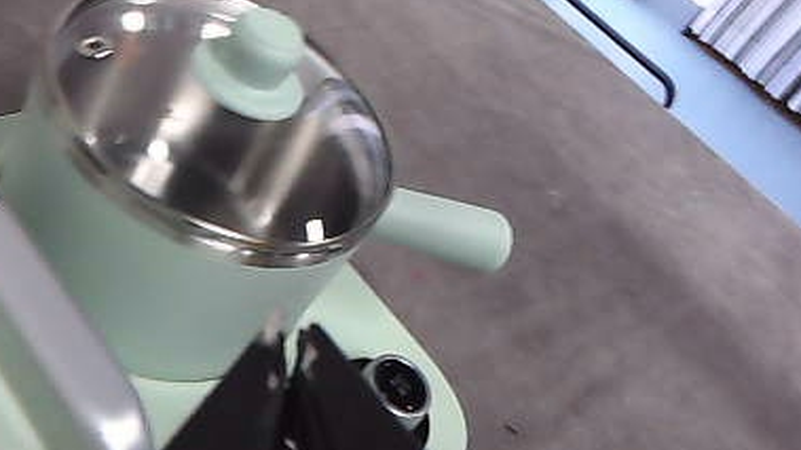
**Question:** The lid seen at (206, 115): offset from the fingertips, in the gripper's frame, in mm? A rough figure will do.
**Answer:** Left by 35 mm, down by 58 mm, forward by 254 mm

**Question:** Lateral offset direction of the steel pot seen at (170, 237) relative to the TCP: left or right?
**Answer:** Left

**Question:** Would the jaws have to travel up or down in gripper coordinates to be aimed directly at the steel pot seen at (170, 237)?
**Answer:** Down

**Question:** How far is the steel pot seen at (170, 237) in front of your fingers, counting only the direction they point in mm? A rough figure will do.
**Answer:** About 205 mm

